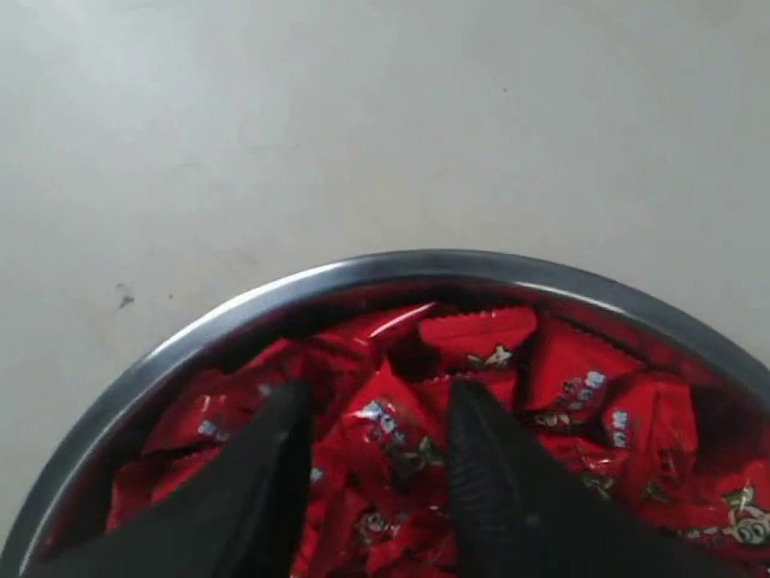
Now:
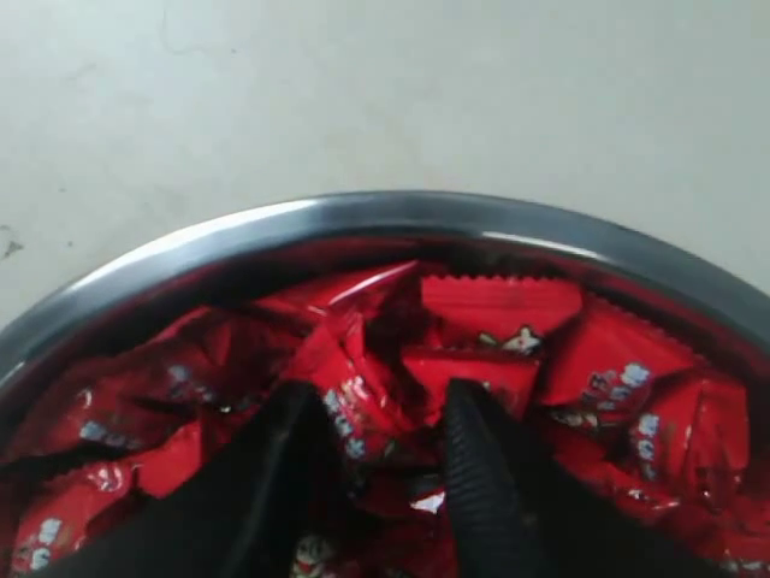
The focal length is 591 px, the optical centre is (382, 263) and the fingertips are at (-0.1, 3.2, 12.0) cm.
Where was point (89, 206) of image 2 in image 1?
[184, 267]
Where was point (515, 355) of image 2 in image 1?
[496, 368]
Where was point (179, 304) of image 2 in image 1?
[263, 338]
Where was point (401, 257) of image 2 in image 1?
[422, 297]
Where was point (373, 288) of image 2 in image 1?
[402, 323]
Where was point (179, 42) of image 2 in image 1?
[254, 140]
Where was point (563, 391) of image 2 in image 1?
[543, 397]
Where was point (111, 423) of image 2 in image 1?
[220, 423]
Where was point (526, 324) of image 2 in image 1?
[499, 343]
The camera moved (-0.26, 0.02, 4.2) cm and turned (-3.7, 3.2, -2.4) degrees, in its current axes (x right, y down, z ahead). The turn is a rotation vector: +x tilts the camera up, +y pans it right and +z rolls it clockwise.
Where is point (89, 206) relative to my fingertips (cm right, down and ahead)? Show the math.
Match in image 1: (184, 267)
Lens distortion: small
Corrected for the turn = (184, 267) rotated by (3.7, -3.2, 2.4) degrees = (147, 219)
Parallax in x = 147 − 89 = 58 px
Pixels from centre = 147 − 382 = -235 px
Depth = (focal length × move right − pixels from centre × move ahead) / parallax = (591 × (-0.26) − (-235) × 4.2) / 58 = (-153.66 − (-987)) / 58 = 833.34 / 58 = 14.4 cm
Right of the camera = (x − centre x) × depth / focal length = (89 − 382) × 14.4 / 591 = -7.1 cm
Down from the camera = (y − centre y) × depth / focal length = (206 − 263) × 14.4 / 591 = -1.4 cm
From the fingertips = (right, down, depth) − fingertips = (-7.1, -1.4, 14.4) − (-0.1, 3.2, 12.0) = (-7.0, -4.6, 2.4) cm
Between the fingers? no
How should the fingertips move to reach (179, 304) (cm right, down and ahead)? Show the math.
Match in image 1: (263, 338)
Lens distortion: small
Corrected for the turn = (263, 338) rotated by (3.7, -3.2, 2.4) degrees = (227, 294)
Parallax in x = 227 − 179 = 48 px
Pixels from centre = 227 − 382 = -155 px
Depth = (focal length × move right − pixels from centre × move ahead) / parallax = (591 × (-0.26) − (-155) × 4.2) / 48 = (-153.66 − (-651)) / 48 = 497.34 / 48 = 10.4 cm
Right of the camera = (x − centre x) × depth / focal length = (179 − 382) × 10.4 / 591 = -3.6 cm
Down from the camera = (y − centre y) × depth / focal length = (304 − 263) × 10.4 / 591 = 0.7 cm
From the fingertips = (right, down, depth) − fingertips = (-3.6, 0.7, 10.4) − (-0.1, 3.2, 12.0) = (-3.5, -2.5, -1.6) cm
Between the fingers? no
